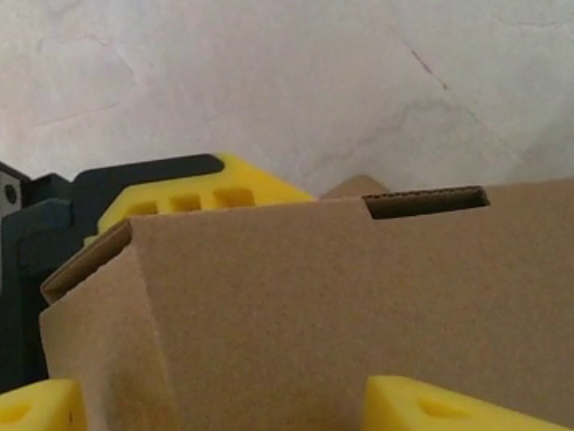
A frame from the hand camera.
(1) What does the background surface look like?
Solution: It is a pale, marble-like surface with faint veins.
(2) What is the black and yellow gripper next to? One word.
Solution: Box
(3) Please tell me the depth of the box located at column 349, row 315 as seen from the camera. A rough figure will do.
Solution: Approx. 10 cm.
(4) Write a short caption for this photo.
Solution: A brown cardboard box seen up close with black and yellow gripper parts around it.
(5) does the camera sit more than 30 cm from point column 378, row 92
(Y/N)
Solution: N.
